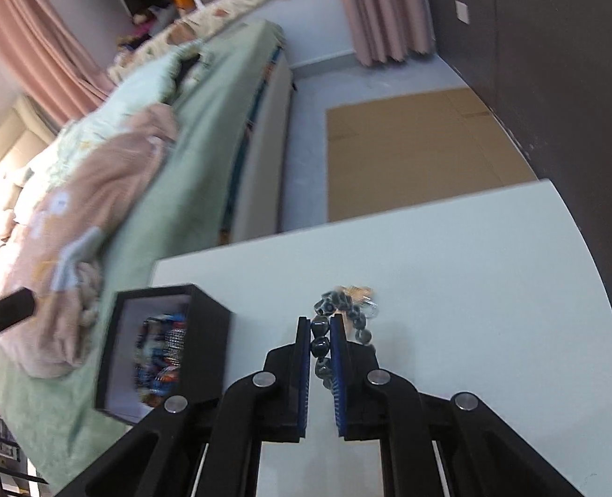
i need the depth for the point at [426, 11]

40 in

How far apart are the point at [267, 430] and the point at [127, 193] in real space, point to point?

20 in

distance from the point at [426, 11] to the point at [539, 113]?

38 in

Work out how far the point at [266, 456] is from the camera's viewpoint.

7 in

Is the point at [556, 179] further back in the scene than the point at [319, 412]? Yes or no?

Yes

closest to cam between the point at [127, 193] and the point at [539, 113]?

The point at [127, 193]

